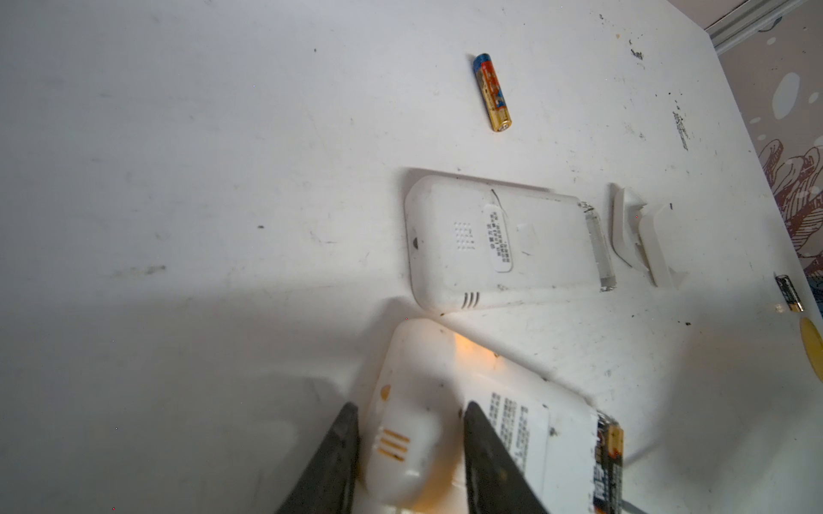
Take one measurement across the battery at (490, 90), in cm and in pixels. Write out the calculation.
Physical size ≈ 4.3 cm
Endpoints: (479, 55), (503, 129)
Size in the image = sqrt((503 - 479)^2 + (129 - 55)^2) = 78 px
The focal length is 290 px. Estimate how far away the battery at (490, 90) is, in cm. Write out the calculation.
Distance = focal length * physical size / size in the image = 290 * 4.3 / 78 = 16.0 cm
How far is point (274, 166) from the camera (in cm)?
10.4
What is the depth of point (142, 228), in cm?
8.4
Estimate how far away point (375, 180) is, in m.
0.12
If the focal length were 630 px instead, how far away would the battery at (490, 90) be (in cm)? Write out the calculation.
Distance = focal length * physical size / size in the image = 630 * 4.3 / 78 = 34.7 cm
